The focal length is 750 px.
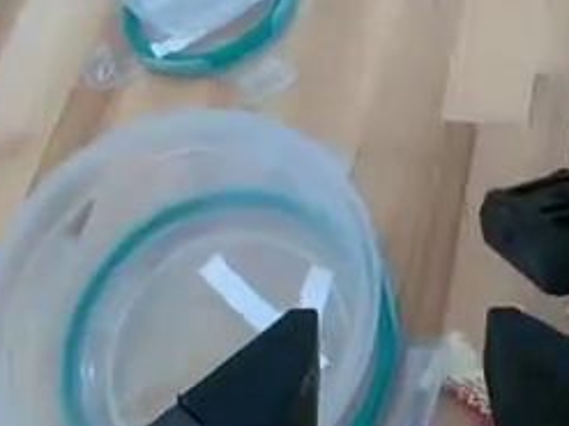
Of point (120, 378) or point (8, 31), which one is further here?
point (8, 31)

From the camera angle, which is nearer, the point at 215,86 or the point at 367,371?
the point at 367,371

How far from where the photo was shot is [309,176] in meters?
0.354

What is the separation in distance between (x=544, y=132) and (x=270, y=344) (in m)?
0.305

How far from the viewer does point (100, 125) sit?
17.43 inches

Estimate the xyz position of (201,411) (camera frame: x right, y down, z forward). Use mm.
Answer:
(-8, 19, 73)

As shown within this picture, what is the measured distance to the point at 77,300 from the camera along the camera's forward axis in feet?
1.249

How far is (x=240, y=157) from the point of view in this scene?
0.376 meters

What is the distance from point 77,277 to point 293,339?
0.311m

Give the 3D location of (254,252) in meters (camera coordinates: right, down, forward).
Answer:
(-0.014, 0.019, 0.374)

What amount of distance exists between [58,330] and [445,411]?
0.192 m

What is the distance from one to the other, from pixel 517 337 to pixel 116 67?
1.323 feet

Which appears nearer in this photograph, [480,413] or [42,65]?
[480,413]

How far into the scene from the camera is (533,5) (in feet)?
1.309

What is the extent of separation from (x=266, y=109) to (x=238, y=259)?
91 mm

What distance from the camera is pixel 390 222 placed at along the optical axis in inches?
14.28

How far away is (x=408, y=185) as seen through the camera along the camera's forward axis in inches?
14.53

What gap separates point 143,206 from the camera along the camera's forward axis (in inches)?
15.47

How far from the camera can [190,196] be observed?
1.275 ft

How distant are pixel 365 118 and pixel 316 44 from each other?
0.061m

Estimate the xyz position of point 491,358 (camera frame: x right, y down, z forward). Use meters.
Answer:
(0.029, 0.020, 0.102)
